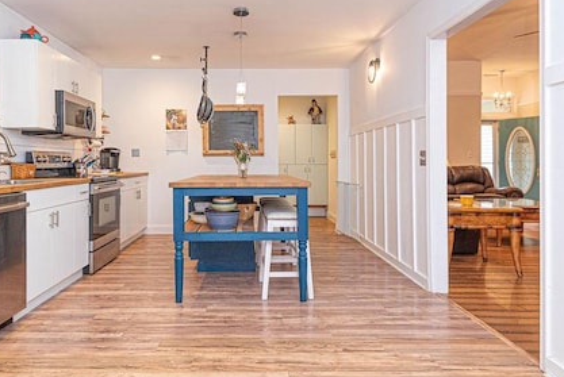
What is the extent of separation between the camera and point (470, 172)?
628 cm

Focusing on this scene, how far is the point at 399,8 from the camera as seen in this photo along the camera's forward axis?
4057 millimetres

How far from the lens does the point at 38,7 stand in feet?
12.3

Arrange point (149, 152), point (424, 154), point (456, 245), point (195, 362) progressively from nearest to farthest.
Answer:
point (195, 362) → point (424, 154) → point (456, 245) → point (149, 152)

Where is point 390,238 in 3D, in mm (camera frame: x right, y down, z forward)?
(1074, 496, 4728)

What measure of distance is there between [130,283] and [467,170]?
4.59 metres

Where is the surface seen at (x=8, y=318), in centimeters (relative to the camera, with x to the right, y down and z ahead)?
(-168, 80, 270)

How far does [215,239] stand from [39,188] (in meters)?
1.31

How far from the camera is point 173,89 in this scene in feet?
21.1

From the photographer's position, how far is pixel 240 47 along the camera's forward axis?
5274 mm

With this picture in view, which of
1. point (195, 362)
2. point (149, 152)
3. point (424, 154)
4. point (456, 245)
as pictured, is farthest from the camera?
point (149, 152)

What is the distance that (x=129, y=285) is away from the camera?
3.80 m

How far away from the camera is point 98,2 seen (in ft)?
11.9

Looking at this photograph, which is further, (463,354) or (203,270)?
(203,270)

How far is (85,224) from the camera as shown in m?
4.02

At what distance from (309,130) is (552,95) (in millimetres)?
6601

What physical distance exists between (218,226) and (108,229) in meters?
1.65

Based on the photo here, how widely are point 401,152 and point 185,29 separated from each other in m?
2.44

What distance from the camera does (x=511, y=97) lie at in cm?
855

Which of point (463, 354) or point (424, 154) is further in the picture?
point (424, 154)

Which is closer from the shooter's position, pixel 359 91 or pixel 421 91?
pixel 421 91

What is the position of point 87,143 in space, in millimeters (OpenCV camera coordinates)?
(-2496, -571, 5599)

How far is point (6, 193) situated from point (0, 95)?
1.47 metres
